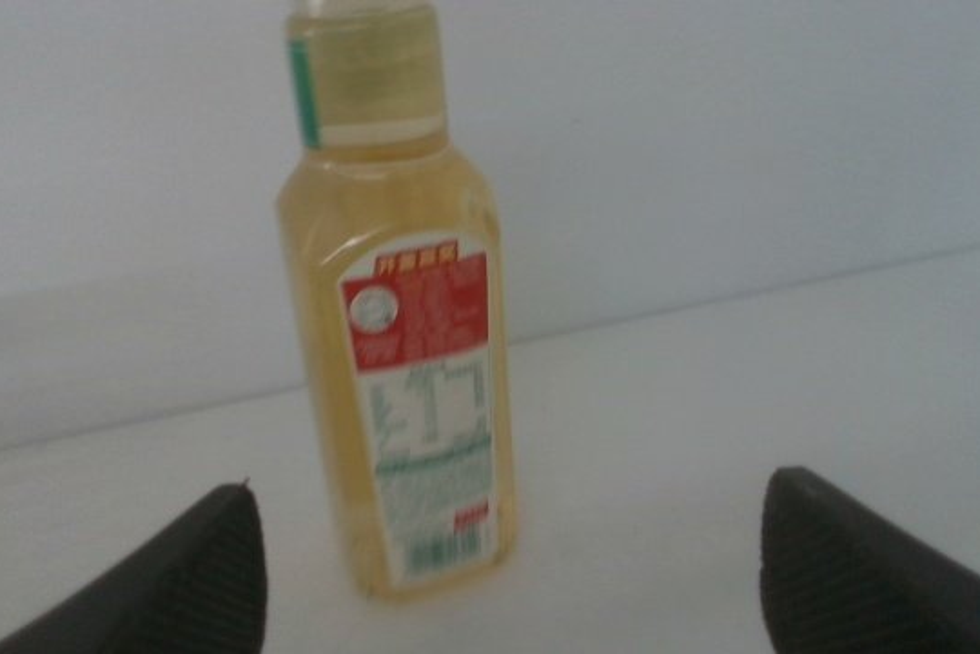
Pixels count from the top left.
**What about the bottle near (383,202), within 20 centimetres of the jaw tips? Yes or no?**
yes

